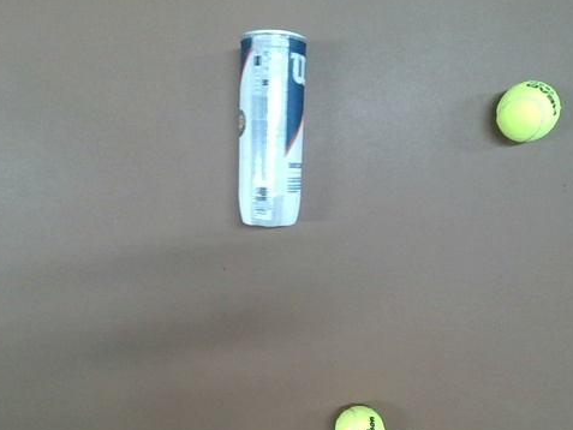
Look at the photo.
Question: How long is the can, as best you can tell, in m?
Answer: 0.205 meters

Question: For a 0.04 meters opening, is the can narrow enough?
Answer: Nope

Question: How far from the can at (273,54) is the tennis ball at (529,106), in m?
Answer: 0.287 meters

